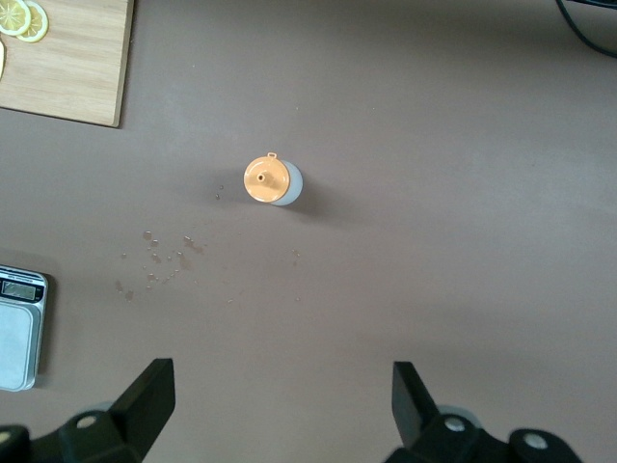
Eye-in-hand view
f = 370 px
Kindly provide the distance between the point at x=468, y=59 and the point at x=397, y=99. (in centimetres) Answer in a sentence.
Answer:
The actual distance between the point at x=468, y=59 and the point at x=397, y=99 is close to 12.1 cm.
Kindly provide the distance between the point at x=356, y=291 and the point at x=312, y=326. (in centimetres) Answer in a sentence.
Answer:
The actual distance between the point at x=356, y=291 and the point at x=312, y=326 is close to 9.2 cm.
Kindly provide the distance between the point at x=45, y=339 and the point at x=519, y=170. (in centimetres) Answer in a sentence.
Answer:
The actual distance between the point at x=45, y=339 and the point at x=519, y=170 is close to 83.1 cm.
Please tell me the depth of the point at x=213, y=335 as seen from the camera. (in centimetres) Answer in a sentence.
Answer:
Relative to the camera, the point at x=213, y=335 sits at a depth of 62.3 cm.
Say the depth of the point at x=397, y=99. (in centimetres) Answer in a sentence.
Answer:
From the viewpoint of this photo, the point at x=397, y=99 is 57.3 cm away.
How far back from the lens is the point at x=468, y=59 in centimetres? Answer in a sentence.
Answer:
The z-distance from the camera to the point at x=468, y=59 is 56.3 cm.
